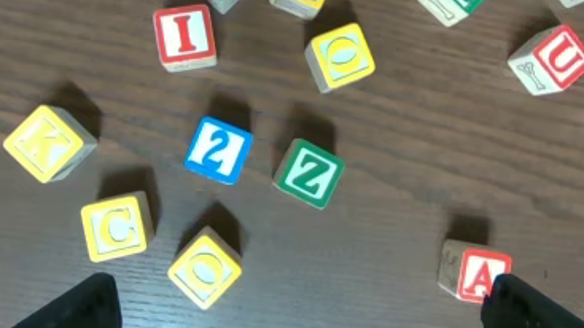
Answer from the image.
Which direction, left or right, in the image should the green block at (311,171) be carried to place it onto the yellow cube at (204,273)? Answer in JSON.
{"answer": "left"}
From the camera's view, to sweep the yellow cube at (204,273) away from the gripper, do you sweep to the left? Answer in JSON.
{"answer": "yes"}
